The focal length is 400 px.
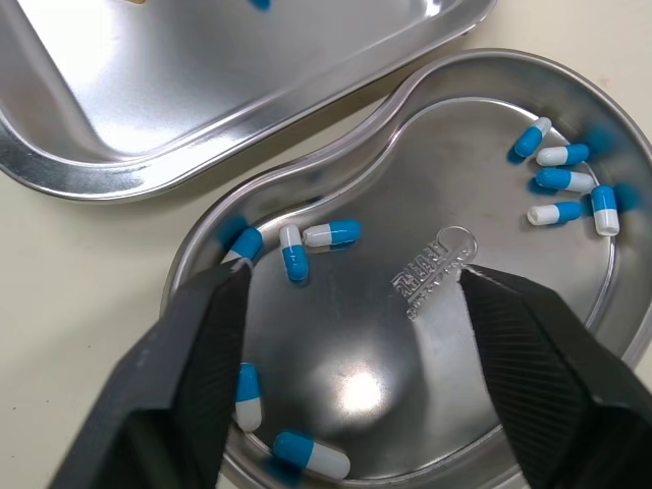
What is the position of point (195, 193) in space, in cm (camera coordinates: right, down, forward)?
(-4.8, -2.0, 14.4)

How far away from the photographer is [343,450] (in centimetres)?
12.0

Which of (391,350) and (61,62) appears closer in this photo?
(391,350)

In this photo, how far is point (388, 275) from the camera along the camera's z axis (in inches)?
5.51

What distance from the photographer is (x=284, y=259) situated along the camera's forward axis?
137mm

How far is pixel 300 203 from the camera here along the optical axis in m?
0.141

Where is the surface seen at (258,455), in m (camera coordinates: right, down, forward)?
(-0.019, 0.056, 0.107)

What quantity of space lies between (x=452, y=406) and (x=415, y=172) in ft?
0.278

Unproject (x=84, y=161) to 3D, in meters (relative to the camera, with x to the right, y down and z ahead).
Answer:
(-0.083, -0.030, 0.134)

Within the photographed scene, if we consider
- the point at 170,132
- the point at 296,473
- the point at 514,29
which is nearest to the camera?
the point at 296,473

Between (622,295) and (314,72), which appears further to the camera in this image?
(314,72)

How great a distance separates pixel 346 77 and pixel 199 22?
8.1 cm

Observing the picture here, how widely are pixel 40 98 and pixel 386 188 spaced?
0.133m

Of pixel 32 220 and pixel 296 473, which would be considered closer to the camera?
pixel 296 473

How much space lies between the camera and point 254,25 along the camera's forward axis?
0.565 feet

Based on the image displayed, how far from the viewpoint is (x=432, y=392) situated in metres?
0.128

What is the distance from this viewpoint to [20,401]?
12.0cm

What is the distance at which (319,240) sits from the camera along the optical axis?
0.137m

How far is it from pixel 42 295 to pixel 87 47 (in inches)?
4.12

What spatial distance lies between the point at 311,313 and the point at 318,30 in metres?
0.125

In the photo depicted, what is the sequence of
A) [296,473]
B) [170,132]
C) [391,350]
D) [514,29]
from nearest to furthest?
[296,473]
[391,350]
[170,132]
[514,29]

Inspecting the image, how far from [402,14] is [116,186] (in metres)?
0.145

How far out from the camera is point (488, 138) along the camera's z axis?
161mm
